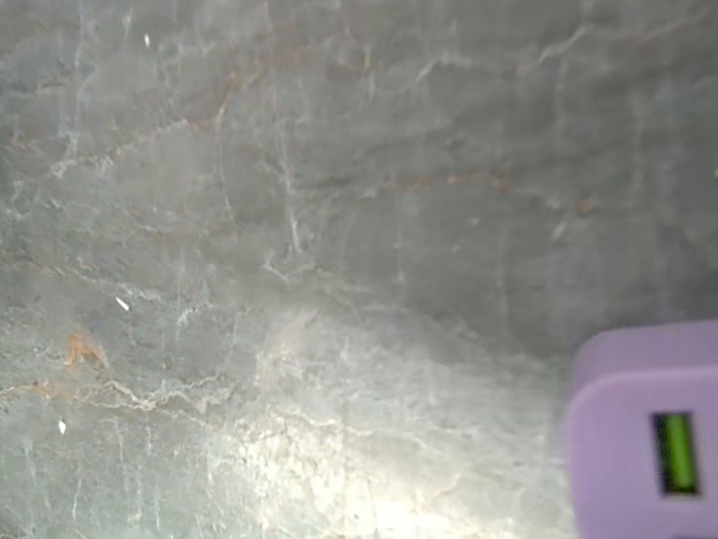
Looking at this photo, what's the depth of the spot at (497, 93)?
about 12.5 cm
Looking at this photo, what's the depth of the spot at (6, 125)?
about 18.0 cm
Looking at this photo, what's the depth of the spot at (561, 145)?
about 12.2 cm
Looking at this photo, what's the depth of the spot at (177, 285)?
about 16.0 cm
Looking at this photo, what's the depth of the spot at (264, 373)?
about 15.2 cm
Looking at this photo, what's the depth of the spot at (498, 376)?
about 13.0 cm
